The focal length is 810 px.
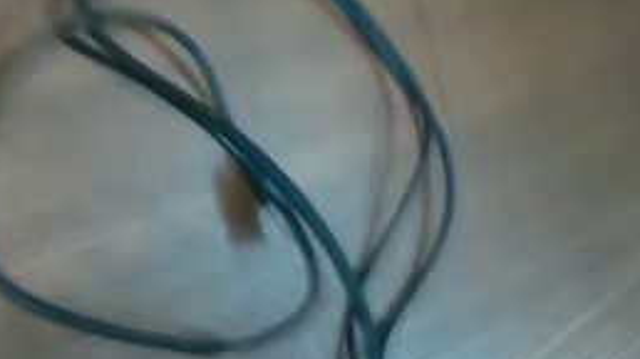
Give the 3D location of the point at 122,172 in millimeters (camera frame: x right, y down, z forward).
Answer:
(-63, -2, 266)

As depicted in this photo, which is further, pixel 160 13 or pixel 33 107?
pixel 160 13

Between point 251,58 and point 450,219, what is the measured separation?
0.379ft

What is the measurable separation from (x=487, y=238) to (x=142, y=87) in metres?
0.175

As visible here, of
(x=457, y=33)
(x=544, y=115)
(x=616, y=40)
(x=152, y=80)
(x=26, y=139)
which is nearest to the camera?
(x=26, y=139)

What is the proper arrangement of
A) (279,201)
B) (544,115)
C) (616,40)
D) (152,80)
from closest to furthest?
(152,80) < (279,201) < (544,115) < (616,40)

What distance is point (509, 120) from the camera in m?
0.396

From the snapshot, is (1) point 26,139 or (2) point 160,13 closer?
(1) point 26,139

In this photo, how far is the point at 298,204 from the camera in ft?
1.009

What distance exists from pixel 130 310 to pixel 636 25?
1.209ft

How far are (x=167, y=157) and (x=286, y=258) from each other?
58mm

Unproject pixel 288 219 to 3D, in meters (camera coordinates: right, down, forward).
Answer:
(-0.011, 0.015, 0.303)

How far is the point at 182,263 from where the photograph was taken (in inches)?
10.73

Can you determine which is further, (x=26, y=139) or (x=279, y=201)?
(x=279, y=201)

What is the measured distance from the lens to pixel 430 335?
1.103 feet

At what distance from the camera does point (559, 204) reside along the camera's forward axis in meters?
0.409

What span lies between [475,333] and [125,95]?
183mm

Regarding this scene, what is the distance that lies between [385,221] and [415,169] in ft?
0.100

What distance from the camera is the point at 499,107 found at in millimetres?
392

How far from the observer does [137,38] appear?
0.279 metres

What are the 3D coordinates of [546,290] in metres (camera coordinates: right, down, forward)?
(0.113, 0.055, 0.391)

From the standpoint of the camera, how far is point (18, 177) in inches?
9.68

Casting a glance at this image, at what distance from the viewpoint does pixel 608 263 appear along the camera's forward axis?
0.427m
